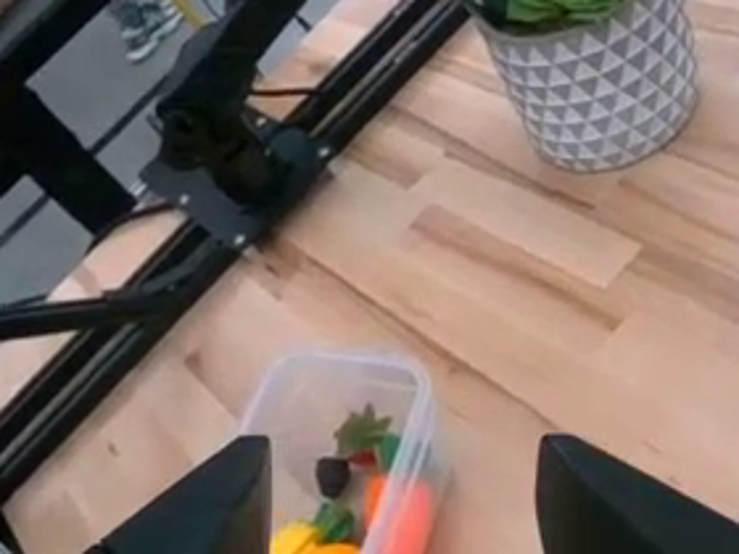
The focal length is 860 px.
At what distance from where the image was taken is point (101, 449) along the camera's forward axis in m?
0.703

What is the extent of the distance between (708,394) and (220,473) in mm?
464

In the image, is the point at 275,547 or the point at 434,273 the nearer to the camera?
the point at 275,547

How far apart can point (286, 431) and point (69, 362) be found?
0.302 m

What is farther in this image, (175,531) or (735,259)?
(735,259)

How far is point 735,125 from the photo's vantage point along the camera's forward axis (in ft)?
1.993

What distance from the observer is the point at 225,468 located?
0.291 ft

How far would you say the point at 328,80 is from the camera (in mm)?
836

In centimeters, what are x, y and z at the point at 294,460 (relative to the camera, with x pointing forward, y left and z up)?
(56.0, 5.1, -12.3)

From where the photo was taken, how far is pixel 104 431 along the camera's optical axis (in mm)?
714

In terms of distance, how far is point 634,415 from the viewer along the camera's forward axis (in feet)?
1.670

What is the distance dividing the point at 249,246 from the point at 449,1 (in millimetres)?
314

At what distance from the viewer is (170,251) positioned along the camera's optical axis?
0.787 meters

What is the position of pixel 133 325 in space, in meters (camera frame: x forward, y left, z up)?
(0.748, 0.211, -0.044)

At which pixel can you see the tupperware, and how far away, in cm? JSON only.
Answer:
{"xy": [344, 499], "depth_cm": 54.8}

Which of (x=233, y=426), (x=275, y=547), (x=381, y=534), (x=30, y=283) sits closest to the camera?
(x=381, y=534)

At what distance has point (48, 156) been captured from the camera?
1038mm

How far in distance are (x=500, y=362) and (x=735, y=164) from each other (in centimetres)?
20.7
